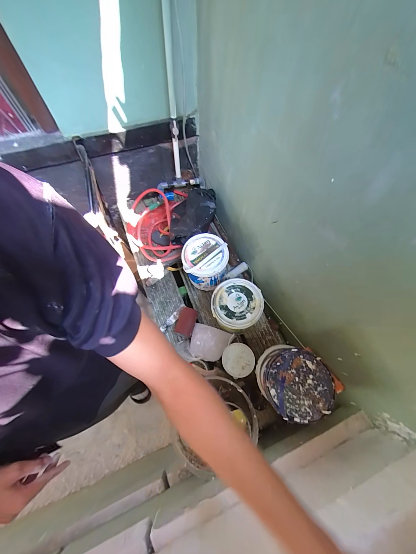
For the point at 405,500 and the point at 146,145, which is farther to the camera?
the point at 146,145

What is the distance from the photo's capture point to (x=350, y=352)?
1.775 ft

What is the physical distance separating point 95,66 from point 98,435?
162.9 cm

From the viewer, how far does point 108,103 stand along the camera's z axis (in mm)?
753

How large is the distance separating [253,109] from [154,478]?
1.304 meters

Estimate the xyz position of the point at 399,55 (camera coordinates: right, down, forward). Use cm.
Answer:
(22.9, -26.5, 25.7)

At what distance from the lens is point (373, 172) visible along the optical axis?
0.354 meters

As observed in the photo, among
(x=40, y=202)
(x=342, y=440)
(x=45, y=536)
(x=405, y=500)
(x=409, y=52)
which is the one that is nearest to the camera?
(x=40, y=202)

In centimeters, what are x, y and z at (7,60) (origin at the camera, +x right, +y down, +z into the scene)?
(-56.9, -61.7, 61.0)

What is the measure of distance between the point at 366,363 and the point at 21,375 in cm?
64.0

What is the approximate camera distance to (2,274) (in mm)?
148

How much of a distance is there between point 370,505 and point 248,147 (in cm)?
107.5

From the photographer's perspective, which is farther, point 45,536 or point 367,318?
point 45,536

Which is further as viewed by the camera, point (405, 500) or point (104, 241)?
point (405, 500)

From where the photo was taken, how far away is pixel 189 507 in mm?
501

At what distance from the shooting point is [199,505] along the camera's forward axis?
1.634ft

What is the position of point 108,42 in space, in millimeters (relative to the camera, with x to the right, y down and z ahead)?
(-300, -706, 647)

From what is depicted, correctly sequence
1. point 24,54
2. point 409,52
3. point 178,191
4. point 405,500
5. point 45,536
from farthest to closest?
point 178,191 > point 45,536 > point 24,54 > point 405,500 > point 409,52

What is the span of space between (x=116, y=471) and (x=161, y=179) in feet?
5.075

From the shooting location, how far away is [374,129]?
32.7 cm

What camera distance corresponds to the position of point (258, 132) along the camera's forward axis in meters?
0.795

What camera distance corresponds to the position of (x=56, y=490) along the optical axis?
3.654ft

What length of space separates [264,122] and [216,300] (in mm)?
634
